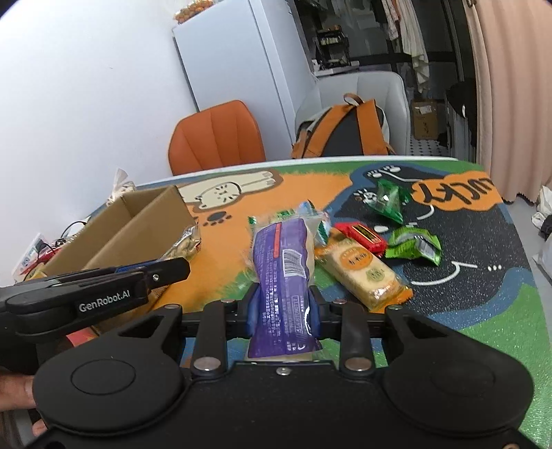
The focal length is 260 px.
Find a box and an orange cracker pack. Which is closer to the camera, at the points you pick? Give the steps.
Box: pixel (138, 221), depth ≈ 26.3 cm
Orange cracker pack: pixel (362, 273), depth ≈ 21.6 cm
Compare the depths: 21.6 < 26.3
Closer to the camera: orange cracker pack
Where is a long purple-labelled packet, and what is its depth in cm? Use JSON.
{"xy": [281, 256], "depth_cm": 15.0}
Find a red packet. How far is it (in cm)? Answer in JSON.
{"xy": [362, 237], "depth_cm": 26.7}
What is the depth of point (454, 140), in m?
1.362
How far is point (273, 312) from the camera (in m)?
0.120
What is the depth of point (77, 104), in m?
0.691
